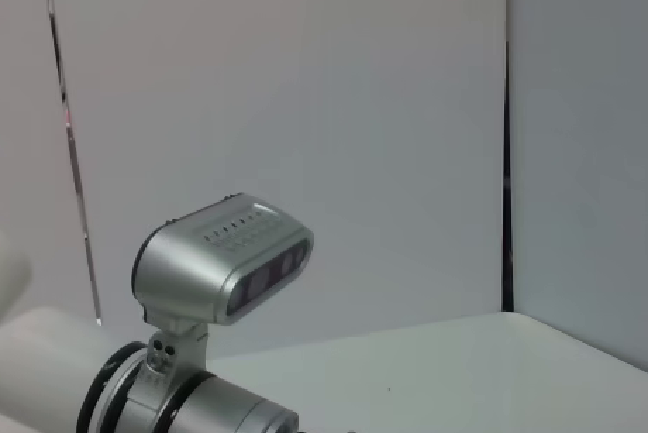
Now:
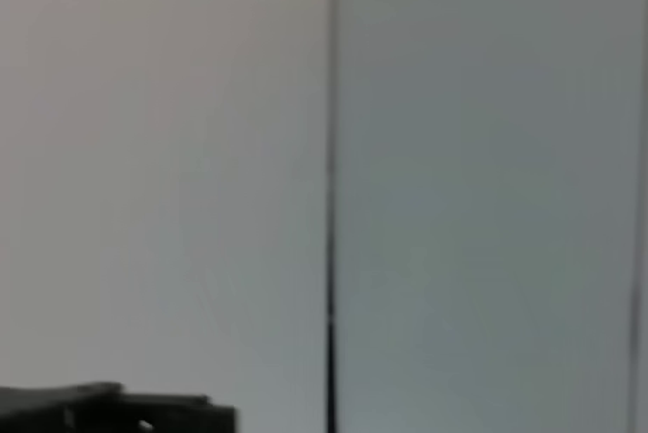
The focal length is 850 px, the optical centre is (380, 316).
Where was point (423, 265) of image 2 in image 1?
[615, 121]
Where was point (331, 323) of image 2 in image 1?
[508, 188]
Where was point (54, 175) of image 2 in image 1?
[222, 36]
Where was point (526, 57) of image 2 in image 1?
out of view
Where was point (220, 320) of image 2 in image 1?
[392, 187]
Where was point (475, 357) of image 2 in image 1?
out of view
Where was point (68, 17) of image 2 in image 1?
out of view
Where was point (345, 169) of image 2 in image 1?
[527, 14]
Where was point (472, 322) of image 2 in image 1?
out of view
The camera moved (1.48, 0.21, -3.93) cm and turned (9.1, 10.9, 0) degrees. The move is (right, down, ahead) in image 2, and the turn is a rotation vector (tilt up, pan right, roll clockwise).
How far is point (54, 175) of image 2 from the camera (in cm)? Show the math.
In image 1: (222, 36)
Lens distortion: small
With the camera's turn undone = (222, 36) rotated by (-9.1, -10.9, 0) degrees = (56, 169)
Parallax in y = 169 - 175 = -6 px, too small to triangulate
Depth by eye ≈ 74.3 cm
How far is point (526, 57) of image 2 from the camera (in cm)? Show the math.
In image 1: out of view, so can't triangulate
Depth by eye ≈ 65.6 cm
